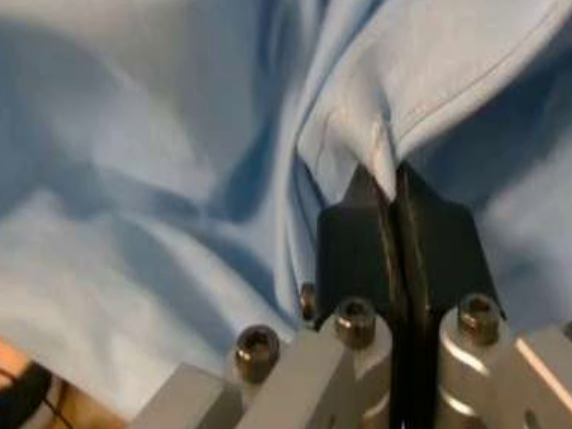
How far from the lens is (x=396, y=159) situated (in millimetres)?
129

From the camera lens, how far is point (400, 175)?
0.423 feet

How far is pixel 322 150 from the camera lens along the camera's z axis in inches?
5.58

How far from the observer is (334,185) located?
5.59 inches

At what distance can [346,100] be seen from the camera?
0.435 feet

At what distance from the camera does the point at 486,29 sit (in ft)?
0.372

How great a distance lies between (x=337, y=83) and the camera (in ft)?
0.440

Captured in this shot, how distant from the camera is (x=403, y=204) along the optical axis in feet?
0.399
